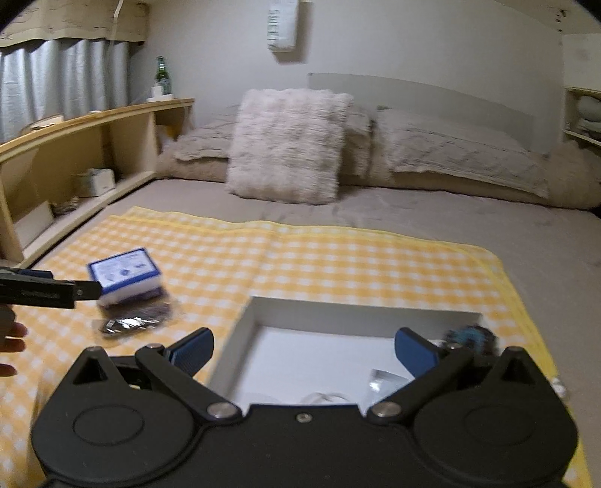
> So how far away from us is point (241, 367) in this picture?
12.3 inches from the camera.
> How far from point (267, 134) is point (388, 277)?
21.6 inches or so.
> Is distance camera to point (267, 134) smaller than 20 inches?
No.
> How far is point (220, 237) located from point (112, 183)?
About 22.6 inches.
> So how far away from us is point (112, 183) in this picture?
Roughly 31.0 inches.
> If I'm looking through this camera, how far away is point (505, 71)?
About 33.6 inches from the camera.
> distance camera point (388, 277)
Approximately 18.6 inches.
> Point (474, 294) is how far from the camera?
Depth: 16.8 inches.
